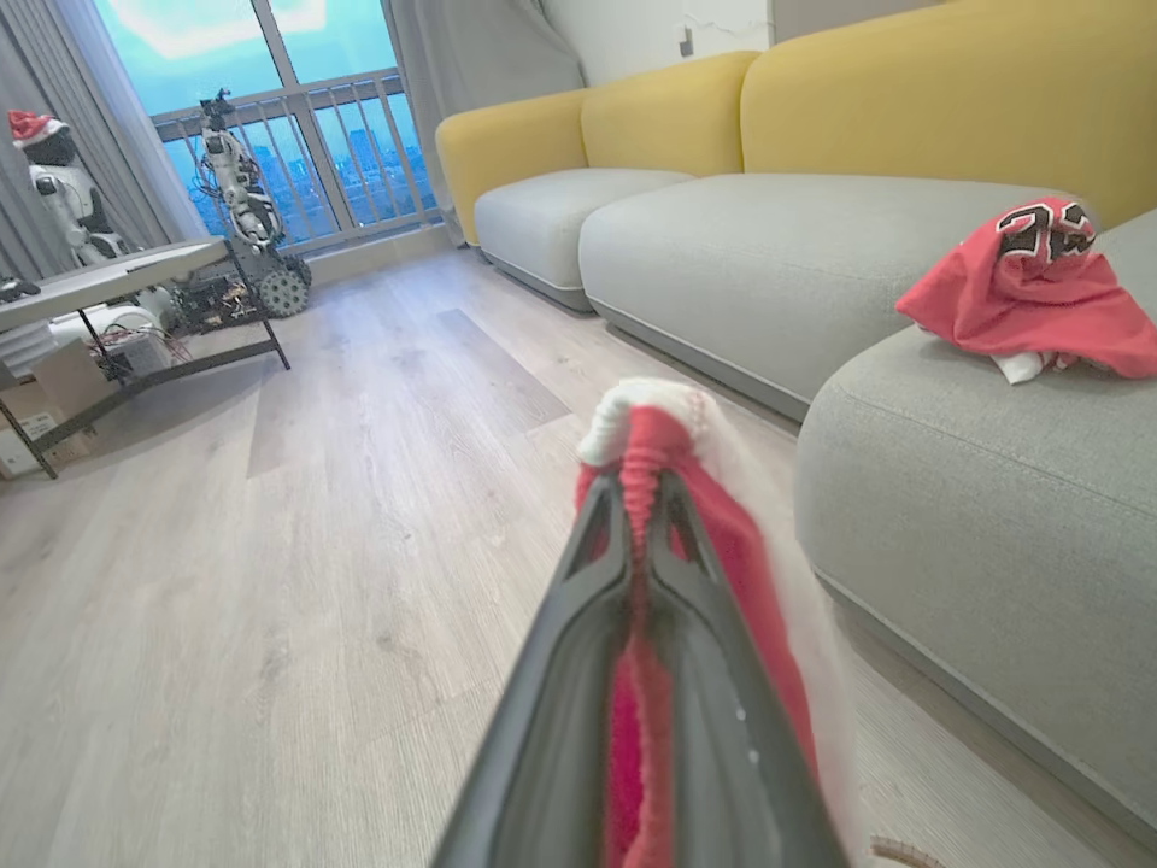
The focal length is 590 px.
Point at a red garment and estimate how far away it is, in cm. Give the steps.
Pixel: (1025, 293)
Opposite edges: (1032, 350), (1055, 198)
Apparent size = √((1055 - 1032)² + (350 - 198)²) = 154 px
Real size ≈ 11.6 cm
Depth = focal length · real size / apparent size = 590 · 11.6 / 154 = 44.4 cm
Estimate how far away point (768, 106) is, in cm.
169.4
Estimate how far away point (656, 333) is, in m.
1.478
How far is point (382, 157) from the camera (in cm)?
344.9
